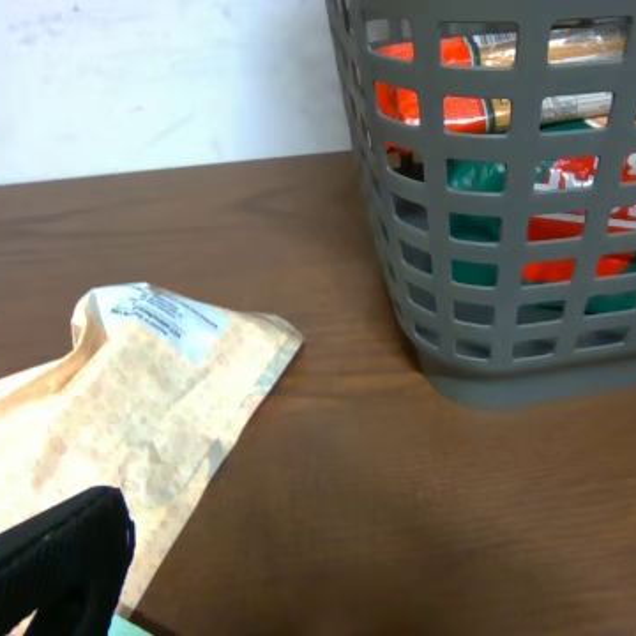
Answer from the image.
Prompt: Is the beige pouch seen at x=68, y=424 less than 0.5 metres from where the fingers end?
a: No
b: Yes
Response: b

Prompt: Give me the side offset to the container seen at x=633, y=336, measured from the fingertips.
a: right by 0.111 metres
b: left by 0.111 metres
Response: a

Prompt: With 0.09 metres more along my pointing direction, would I still be short of the container seen at x=633, y=336?
a: Yes
b: No
Response: a

